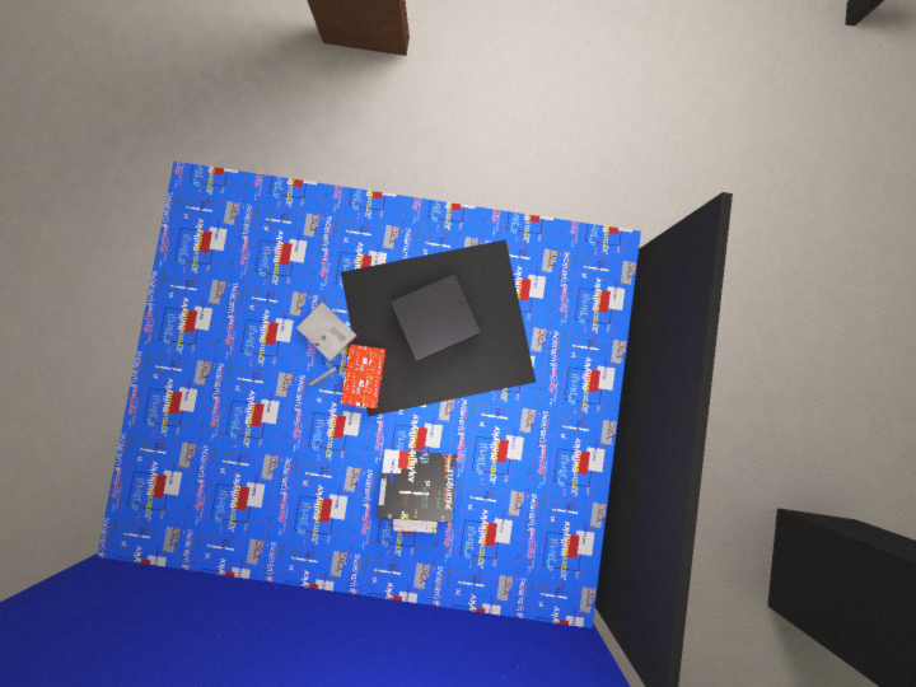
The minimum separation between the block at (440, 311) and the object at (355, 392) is 6 cm.
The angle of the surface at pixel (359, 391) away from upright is 90 deg.
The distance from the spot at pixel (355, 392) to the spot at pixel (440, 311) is 27 cm.
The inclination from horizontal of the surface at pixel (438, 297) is 0 deg.
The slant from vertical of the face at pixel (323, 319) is 90 deg.
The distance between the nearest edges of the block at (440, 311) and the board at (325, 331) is 10 cm.
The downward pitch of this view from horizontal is 86 deg.
